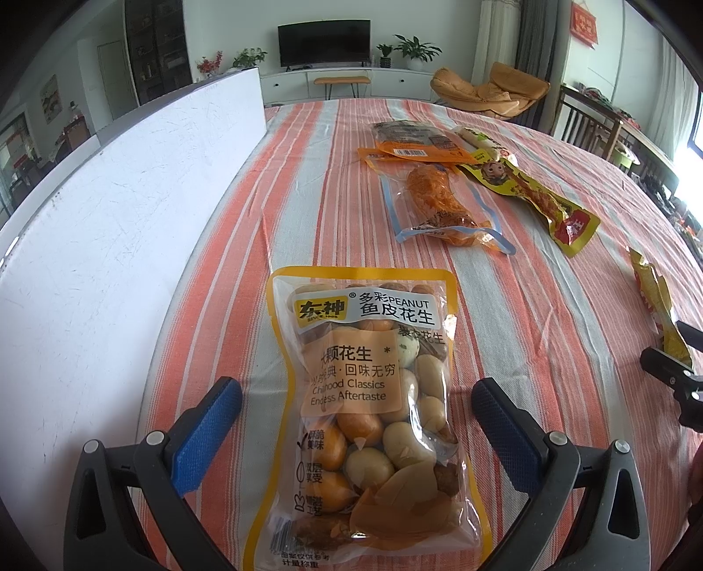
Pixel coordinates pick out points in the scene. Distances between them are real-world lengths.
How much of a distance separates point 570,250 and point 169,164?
0.964 feet

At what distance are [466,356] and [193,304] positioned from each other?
0.492 feet

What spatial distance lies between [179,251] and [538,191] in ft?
0.959

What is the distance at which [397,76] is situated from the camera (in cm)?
181.8

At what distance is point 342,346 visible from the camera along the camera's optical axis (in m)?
0.094

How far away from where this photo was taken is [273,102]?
6.513 feet

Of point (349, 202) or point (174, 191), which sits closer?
point (174, 191)

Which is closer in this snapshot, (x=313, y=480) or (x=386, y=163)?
(x=313, y=480)

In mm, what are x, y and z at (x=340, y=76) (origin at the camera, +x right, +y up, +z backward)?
(-139, 2048, -1823)

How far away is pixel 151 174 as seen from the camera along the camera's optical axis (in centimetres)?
10.4

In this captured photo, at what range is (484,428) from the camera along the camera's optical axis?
0.092 metres

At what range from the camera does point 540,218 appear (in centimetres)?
19.4

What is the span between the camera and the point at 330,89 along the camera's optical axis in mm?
1918

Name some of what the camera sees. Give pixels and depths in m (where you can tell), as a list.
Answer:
- yellow-red pack (540, 197): 0.190 m
- striped tablecloth (307, 185): 0.208 m
- white board (110, 245)
- orange pack (413, 140): 0.245 m
- clear pouch (439, 206)

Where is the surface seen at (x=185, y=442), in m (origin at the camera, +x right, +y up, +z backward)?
(-0.051, -0.042, -0.062)

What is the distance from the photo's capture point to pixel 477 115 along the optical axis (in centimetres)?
38.6

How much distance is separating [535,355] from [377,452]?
10.1 centimetres

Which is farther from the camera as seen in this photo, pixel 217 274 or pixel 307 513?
pixel 217 274
